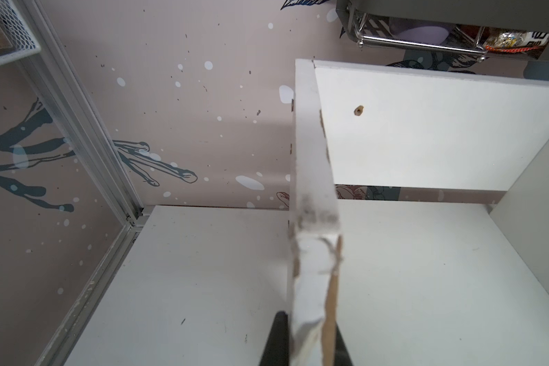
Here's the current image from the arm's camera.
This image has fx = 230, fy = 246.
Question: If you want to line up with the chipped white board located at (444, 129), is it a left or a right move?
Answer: Right.

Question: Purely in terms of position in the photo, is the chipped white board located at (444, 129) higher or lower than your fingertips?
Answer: Higher.

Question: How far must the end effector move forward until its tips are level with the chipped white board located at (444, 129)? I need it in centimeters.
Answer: 9.5cm.

